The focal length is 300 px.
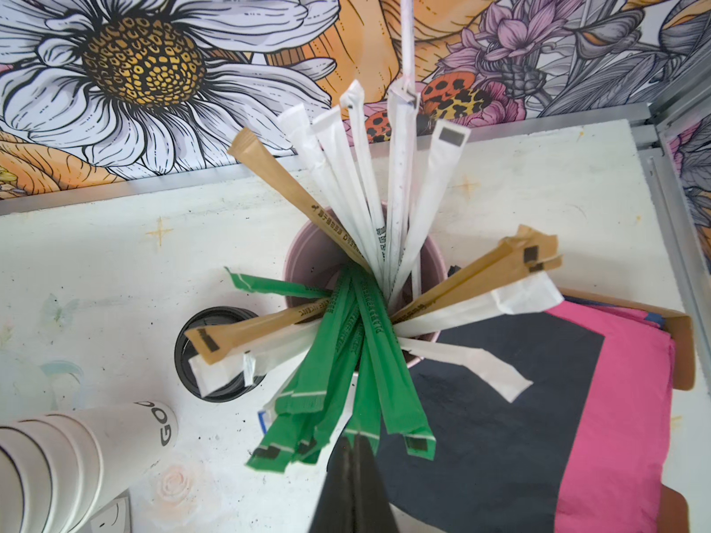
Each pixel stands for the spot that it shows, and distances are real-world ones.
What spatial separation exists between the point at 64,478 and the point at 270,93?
0.333 m

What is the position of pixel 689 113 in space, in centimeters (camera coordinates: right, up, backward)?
(39.2, 16.8, -36.3)

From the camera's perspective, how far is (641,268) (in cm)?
33.6

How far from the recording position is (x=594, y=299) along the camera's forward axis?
11.46 inches

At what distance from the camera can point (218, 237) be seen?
0.374 meters

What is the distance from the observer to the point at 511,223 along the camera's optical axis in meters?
0.355

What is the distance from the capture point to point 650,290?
33.0 centimetres

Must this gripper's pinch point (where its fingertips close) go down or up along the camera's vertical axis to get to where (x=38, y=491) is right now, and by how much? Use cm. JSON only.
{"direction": "down", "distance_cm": 7.5}

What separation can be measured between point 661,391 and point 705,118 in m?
0.306

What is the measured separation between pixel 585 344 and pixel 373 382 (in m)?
0.249

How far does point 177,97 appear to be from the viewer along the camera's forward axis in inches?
11.58

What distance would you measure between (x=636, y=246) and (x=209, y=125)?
0.493m

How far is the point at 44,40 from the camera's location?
230mm

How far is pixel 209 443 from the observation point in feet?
1.046

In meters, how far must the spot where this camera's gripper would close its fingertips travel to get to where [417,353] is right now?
0.071

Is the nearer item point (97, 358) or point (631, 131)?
point (97, 358)

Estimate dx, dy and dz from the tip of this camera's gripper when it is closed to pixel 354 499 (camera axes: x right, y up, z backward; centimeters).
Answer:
(0.0, 0.6, 2.9)

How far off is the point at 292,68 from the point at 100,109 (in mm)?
193

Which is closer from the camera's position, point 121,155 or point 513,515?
point 513,515

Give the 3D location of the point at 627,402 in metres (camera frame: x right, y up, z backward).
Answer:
(0.246, -0.115, -0.268)

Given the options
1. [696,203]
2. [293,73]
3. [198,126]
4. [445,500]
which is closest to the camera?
[445,500]

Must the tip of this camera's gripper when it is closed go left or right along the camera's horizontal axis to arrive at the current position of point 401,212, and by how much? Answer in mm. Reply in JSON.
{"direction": "right", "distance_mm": 25}

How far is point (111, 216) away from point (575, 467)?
0.578 m

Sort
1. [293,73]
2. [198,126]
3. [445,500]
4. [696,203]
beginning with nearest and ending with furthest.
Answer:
1. [445,500]
2. [293,73]
3. [198,126]
4. [696,203]

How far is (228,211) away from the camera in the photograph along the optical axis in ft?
1.247

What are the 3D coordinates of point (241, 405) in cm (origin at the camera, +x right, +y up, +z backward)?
(-12.7, -14.5, -32.6)

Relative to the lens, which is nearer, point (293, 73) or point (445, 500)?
point (445, 500)
